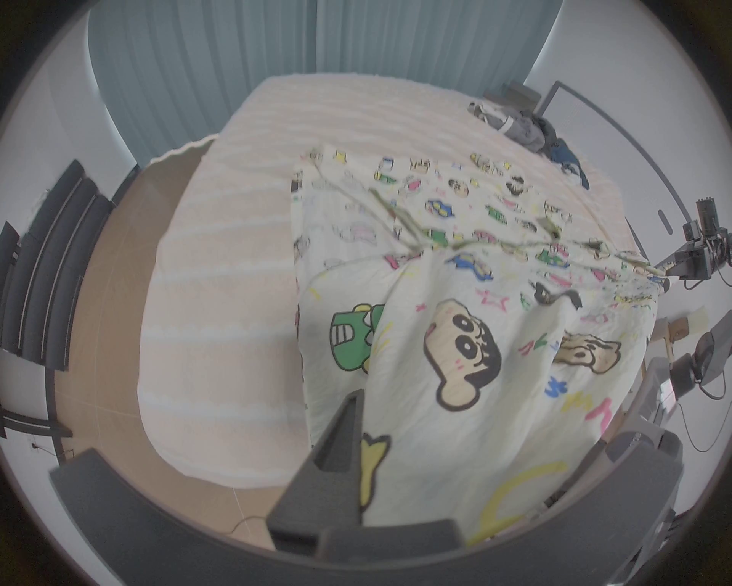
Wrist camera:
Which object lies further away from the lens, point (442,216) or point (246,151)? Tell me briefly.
Between point (442,216) and point (246,151), the more distant from the lens is point (246,151).
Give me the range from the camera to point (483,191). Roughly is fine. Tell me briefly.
The range from the camera to point (483,191) is 31 centimeters.
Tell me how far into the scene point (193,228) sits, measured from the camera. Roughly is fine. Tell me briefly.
The distance from the camera to point (193,228) is 22 centimeters.
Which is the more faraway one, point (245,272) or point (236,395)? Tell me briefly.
Looking at point (245,272) and point (236,395), the one further back is point (245,272).
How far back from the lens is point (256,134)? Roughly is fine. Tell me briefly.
The camera is separated from point (256,134) by 34 centimeters.
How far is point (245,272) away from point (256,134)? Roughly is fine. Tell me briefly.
Point (256,134) lies at a distance from point (245,272) of about 39 centimeters.
